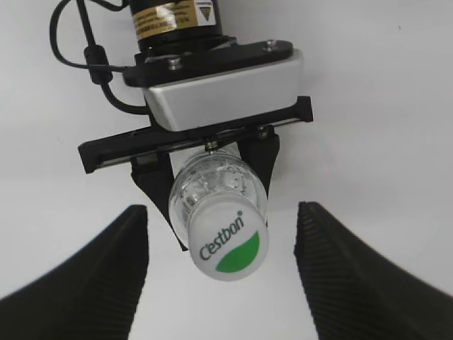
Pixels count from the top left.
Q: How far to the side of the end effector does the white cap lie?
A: Should be 0.2 centimetres to the right.
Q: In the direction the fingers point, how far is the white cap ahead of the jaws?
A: 1.0 centimetres ahead.
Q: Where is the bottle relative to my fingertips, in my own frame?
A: 0.3 centimetres to the left, 0.0 centimetres up and 2.2 centimetres forward in the hand's frame.
